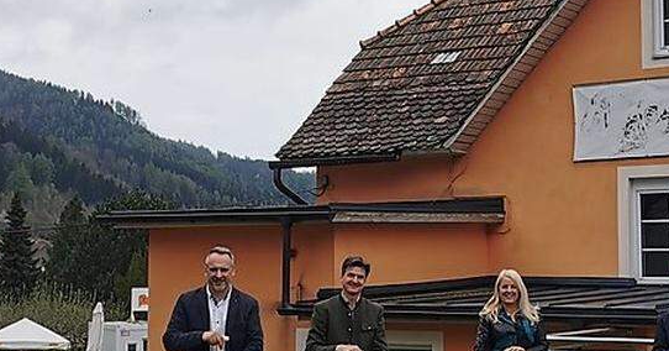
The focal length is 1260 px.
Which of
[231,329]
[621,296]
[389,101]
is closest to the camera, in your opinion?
[231,329]

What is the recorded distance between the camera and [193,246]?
15.8m

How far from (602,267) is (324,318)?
269 inches

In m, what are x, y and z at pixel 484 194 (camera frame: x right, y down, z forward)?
(1.90, 0.24, 15.85)

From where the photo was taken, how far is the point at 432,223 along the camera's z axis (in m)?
15.0

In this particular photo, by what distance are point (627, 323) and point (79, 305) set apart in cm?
4770

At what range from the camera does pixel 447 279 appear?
15.1 m

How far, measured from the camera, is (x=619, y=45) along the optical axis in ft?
48.5

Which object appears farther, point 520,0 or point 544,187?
point 520,0

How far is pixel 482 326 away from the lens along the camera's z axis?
8.95 m

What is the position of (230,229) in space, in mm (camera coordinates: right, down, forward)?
(-1255, 656, 15501)

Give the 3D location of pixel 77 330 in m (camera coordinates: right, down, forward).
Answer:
(-10.81, 6.58, 54.55)

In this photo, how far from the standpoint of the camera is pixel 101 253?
71.8m

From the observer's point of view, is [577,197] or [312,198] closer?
[577,197]

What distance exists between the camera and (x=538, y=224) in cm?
1546

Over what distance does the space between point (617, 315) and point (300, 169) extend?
6.85 metres

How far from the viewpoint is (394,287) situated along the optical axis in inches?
565

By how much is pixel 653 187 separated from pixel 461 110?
2.76 metres

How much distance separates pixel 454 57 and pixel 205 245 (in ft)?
14.8

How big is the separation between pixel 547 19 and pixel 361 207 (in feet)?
10.6

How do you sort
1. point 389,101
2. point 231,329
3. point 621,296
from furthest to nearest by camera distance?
point 389,101 > point 621,296 > point 231,329

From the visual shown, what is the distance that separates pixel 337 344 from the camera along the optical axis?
29.3 feet

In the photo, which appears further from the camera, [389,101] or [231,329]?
[389,101]
